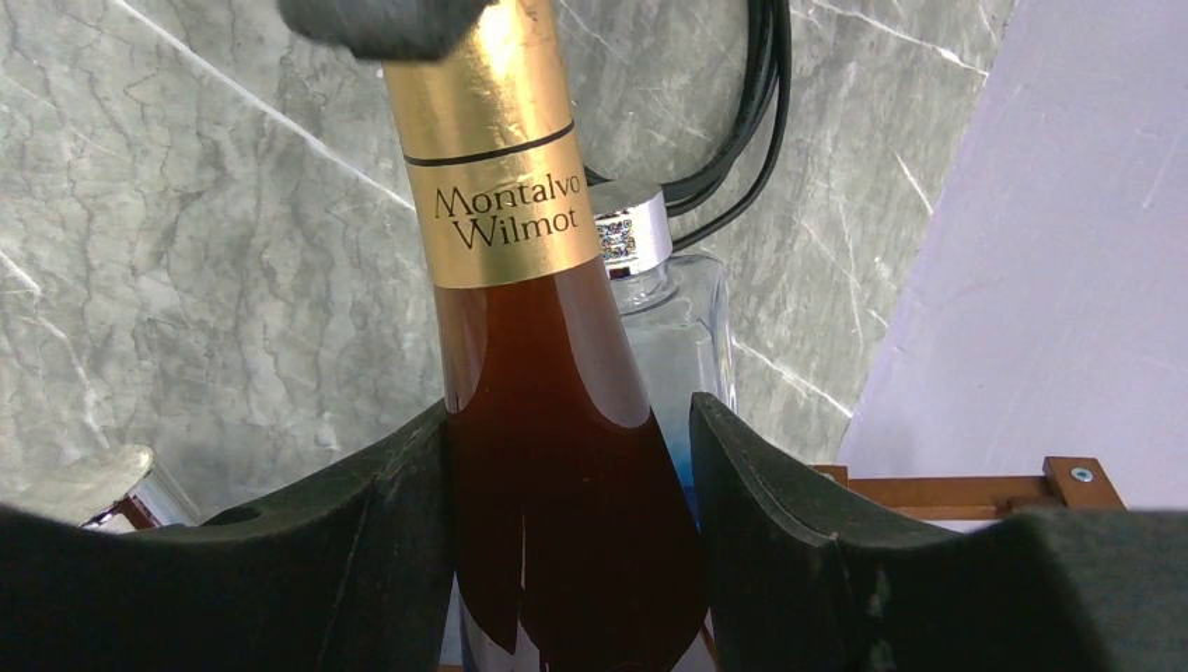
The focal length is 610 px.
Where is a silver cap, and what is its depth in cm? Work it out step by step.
Position in the image: (625, 199)
Edges: (622, 179), (643, 272)
Apparent span = sqrt((643 - 622)^2 + (272 - 179)^2) = 95 px
Real span: about 3.0 cm
Distance = focal length * real span / apparent span = 610 * 3.0 / 95 = 19.3 cm
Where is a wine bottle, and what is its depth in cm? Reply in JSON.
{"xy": [575, 531], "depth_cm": 10.5}
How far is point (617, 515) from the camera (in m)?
0.106
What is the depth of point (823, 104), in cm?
32.2
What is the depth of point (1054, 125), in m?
0.364
